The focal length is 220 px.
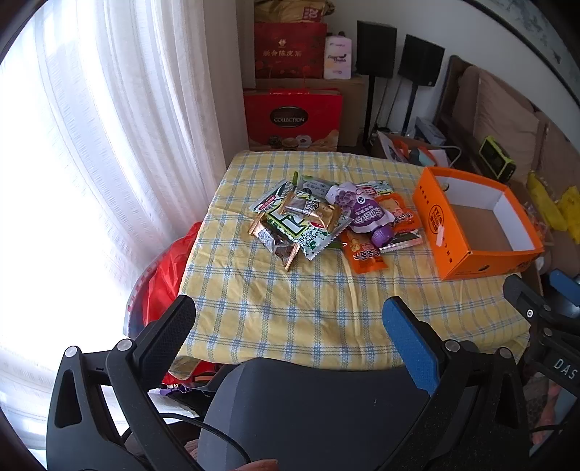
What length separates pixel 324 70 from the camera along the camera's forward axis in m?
0.60

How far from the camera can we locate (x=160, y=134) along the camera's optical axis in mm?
312

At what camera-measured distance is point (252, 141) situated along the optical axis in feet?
2.27

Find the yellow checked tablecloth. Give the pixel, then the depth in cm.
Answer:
[290, 308], 25.0 cm

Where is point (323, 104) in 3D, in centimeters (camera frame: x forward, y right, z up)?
(57.9, 10.5, 38.2)

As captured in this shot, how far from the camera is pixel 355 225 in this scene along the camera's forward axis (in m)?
0.29

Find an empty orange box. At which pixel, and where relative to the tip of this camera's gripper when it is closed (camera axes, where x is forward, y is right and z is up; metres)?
[446,232], offset (0.123, 0.218, 0.037)

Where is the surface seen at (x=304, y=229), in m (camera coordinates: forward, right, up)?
(0.289, 0.021, 0.005)

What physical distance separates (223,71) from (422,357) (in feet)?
1.72

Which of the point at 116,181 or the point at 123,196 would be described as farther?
the point at 123,196

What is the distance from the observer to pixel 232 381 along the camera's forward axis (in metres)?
0.19

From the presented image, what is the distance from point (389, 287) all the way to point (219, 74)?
0.49 meters

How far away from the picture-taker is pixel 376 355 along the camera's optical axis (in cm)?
20.0

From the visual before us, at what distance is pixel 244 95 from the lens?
0.56 meters

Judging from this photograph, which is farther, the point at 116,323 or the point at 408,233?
the point at 116,323

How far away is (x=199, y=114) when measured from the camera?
324 millimetres

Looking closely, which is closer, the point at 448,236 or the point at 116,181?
the point at 448,236

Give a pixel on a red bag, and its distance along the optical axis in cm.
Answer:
(167, 275), 39.6 cm

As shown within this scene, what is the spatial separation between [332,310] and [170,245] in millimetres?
390

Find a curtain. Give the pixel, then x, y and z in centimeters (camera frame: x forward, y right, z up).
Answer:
(108,144), at (25.8, -29.6, 14.6)

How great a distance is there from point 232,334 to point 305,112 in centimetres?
61.9

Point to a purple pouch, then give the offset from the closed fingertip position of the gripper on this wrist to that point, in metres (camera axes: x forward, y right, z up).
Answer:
(366, 214), offset (0.167, 0.109, 0.062)
